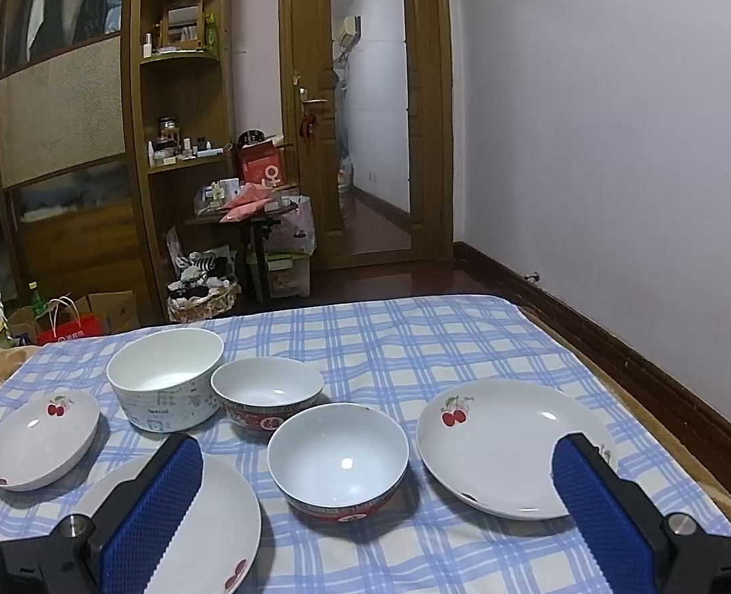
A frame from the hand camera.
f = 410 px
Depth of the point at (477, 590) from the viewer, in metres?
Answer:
0.22 meters.
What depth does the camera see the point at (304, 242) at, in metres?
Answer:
1.80 meters.
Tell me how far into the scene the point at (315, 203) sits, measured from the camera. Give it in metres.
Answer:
2.15 meters.
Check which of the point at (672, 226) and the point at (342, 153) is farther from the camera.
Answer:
The point at (342, 153).
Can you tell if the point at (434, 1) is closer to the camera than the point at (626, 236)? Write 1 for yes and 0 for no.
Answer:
0
